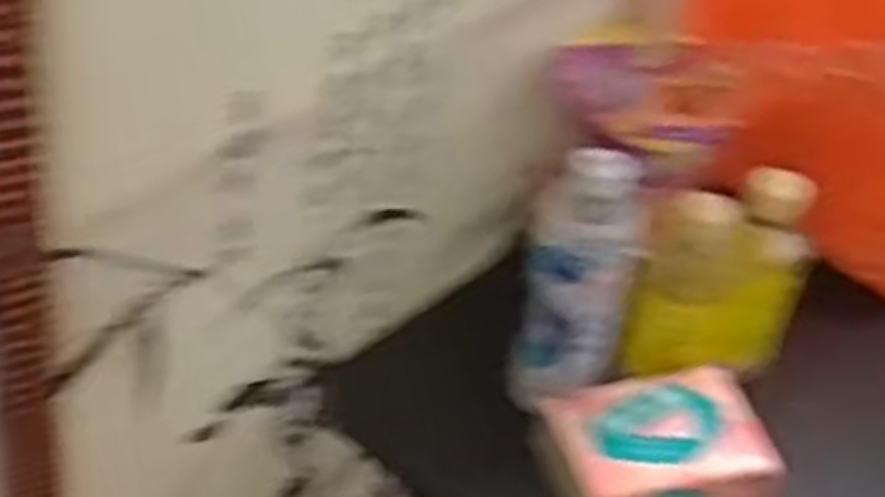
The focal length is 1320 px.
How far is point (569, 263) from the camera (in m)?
0.876
